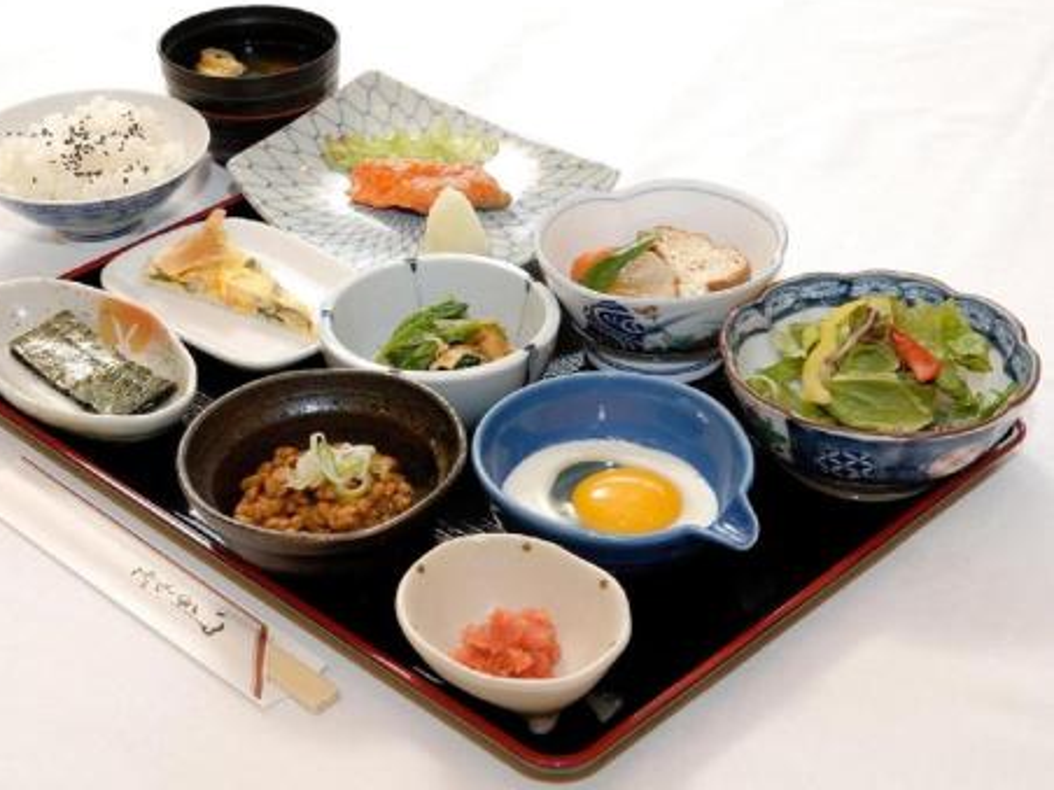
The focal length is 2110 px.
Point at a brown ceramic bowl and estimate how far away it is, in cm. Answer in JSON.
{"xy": [292, 425], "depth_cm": 91.9}
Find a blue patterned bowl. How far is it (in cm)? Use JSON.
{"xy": [847, 443], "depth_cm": 86.4}
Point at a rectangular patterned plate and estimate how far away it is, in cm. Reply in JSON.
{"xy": [392, 231], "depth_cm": 110.9}
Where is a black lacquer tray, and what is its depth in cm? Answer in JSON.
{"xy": [658, 625], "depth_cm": 83.8}
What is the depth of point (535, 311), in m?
0.99
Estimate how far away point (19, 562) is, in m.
0.89
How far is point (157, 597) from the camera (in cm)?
86.3
